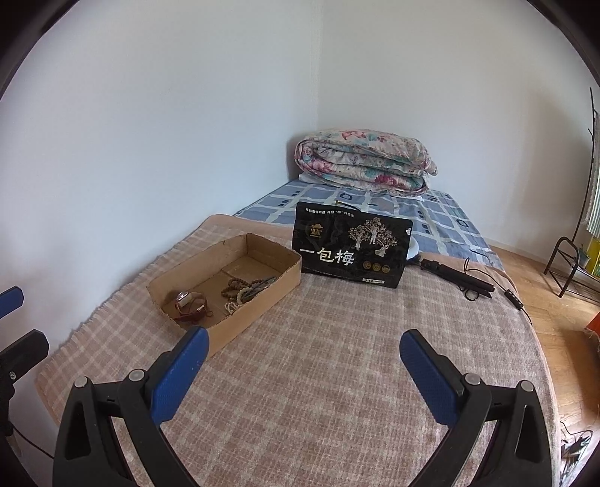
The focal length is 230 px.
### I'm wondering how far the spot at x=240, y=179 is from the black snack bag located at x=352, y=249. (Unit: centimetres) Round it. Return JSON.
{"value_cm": 57}

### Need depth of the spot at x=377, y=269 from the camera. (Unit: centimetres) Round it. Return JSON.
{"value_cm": 45}

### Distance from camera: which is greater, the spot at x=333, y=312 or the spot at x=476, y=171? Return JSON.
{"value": "spot at x=476, y=171"}

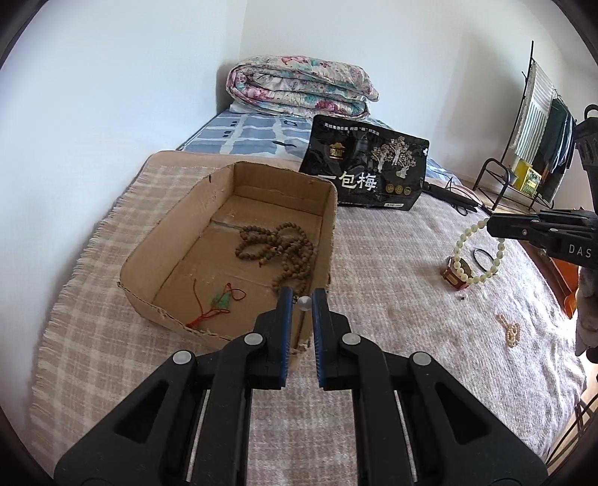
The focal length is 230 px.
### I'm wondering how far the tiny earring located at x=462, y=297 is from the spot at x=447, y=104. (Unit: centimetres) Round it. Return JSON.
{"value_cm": 189}

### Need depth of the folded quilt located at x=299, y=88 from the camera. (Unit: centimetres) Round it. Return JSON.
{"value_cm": 94}

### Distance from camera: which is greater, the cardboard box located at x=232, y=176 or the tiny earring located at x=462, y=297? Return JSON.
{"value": "cardboard box"}

